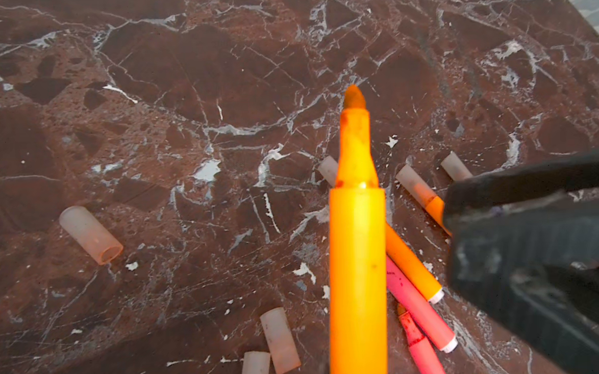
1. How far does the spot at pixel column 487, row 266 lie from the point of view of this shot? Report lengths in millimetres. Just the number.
71
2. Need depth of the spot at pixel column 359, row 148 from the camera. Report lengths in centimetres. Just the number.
8.9
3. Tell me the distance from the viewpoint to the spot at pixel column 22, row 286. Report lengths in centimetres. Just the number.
23.1
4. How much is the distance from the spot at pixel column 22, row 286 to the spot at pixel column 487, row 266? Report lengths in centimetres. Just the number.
25.9
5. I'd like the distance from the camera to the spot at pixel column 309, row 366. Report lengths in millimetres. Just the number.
220
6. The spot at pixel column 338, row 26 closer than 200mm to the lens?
No
